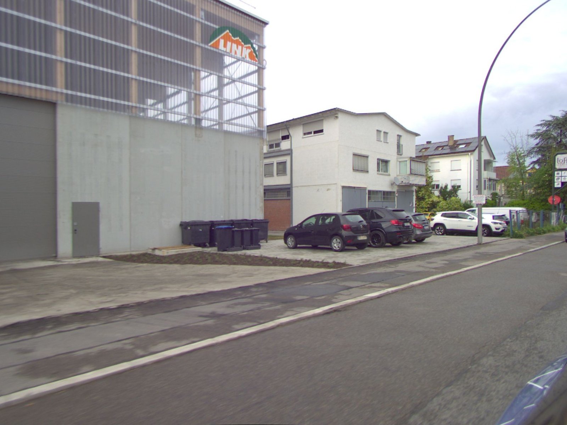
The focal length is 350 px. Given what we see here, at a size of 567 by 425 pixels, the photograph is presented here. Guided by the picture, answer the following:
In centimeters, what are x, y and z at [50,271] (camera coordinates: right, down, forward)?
(-749, 185, 1081)

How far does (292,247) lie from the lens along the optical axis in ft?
51.3

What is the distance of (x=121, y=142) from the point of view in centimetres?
1492

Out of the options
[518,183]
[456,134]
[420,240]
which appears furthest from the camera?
[456,134]

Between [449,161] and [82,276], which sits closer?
[82,276]

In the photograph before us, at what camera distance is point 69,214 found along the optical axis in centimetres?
1349

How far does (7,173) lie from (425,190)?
50308mm

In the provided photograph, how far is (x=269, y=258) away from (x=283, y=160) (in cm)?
2276

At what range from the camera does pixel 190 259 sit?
501 inches

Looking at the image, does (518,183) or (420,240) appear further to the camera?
(518,183)

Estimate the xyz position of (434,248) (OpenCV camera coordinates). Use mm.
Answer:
(5790, 1328, 14096)

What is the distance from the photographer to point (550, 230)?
2516 centimetres

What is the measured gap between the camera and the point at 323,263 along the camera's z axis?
1020cm

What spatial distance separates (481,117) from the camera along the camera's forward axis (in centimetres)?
1671

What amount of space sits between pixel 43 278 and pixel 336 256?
8928 millimetres

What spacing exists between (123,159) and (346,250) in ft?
33.5

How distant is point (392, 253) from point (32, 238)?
1338 centimetres

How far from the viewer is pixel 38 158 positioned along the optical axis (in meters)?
12.9

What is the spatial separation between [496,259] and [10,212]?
16.8m

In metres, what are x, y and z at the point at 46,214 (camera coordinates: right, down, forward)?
(-9.31, 0.07, 13.18)

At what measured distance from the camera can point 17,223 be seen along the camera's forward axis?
41.0 feet

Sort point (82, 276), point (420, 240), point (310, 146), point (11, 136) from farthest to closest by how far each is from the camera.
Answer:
point (310, 146) → point (420, 240) → point (11, 136) → point (82, 276)
